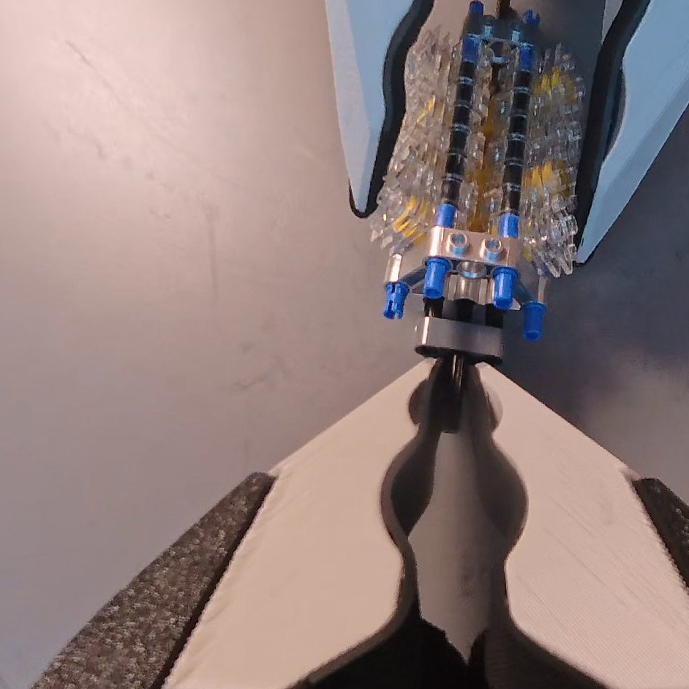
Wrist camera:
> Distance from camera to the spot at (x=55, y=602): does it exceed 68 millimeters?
yep
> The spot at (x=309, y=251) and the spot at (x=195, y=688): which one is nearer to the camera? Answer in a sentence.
The spot at (x=195, y=688) is nearer.
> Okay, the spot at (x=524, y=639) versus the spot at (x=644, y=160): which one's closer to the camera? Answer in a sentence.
The closer one is the spot at (x=524, y=639).
